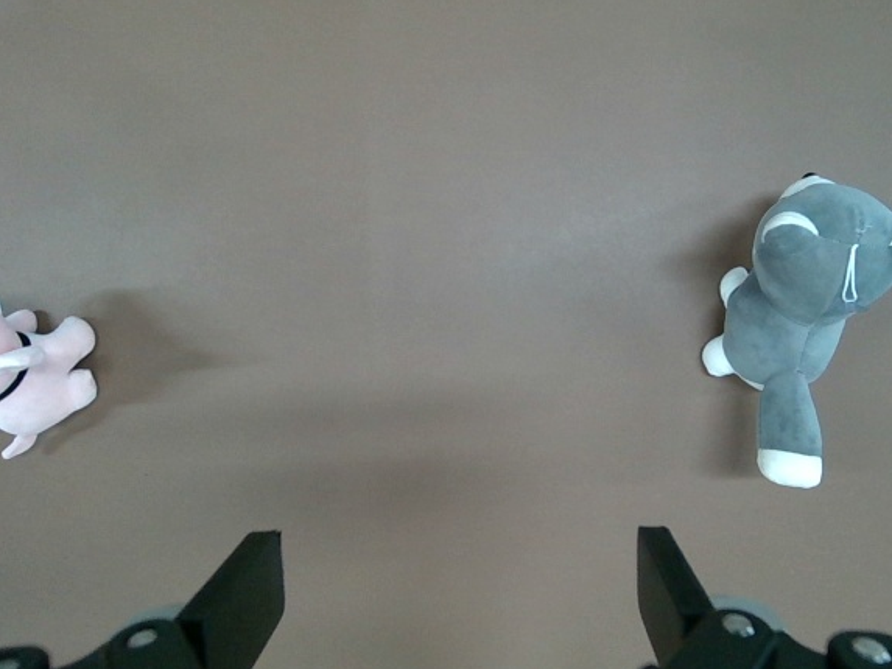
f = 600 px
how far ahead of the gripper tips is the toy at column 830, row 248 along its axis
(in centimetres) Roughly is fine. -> 31 centimetres ahead.
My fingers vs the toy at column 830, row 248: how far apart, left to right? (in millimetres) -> It's 270 millimetres right.
